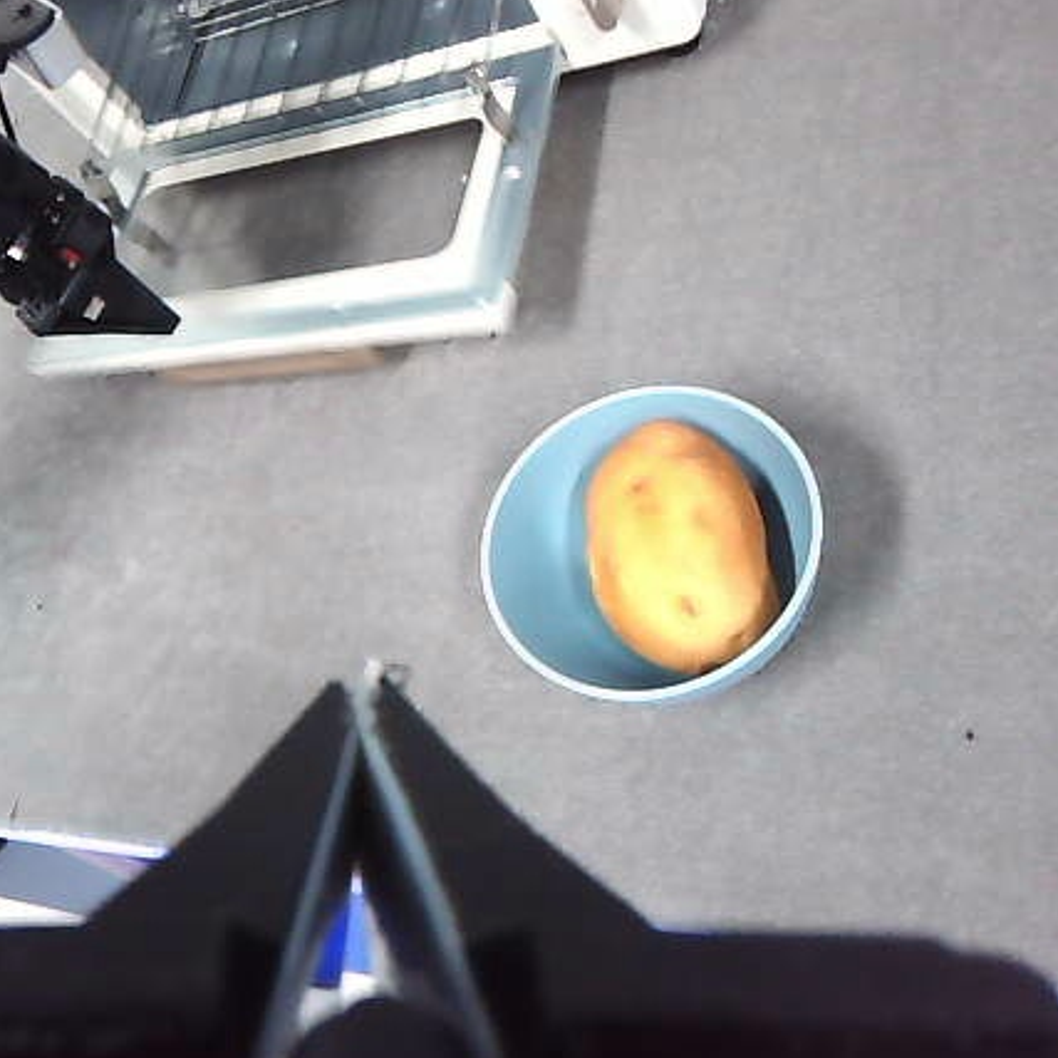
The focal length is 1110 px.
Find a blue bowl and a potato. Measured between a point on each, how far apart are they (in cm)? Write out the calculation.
Blue bowl: pixel (533, 533), depth ≈ 44.0 cm
Potato: pixel (677, 551), depth ≈ 38.2 cm
Gap across the image ≈ 4.0 cm
Depth gap = 44.0 − 38.2 = 5.8 cm
Total distance = √(gap across the image² + depth gap²) = √(4.0² + 5.8²) = 7.0 cm
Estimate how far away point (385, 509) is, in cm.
52.2
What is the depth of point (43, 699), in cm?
57.4
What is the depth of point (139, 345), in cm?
58.1
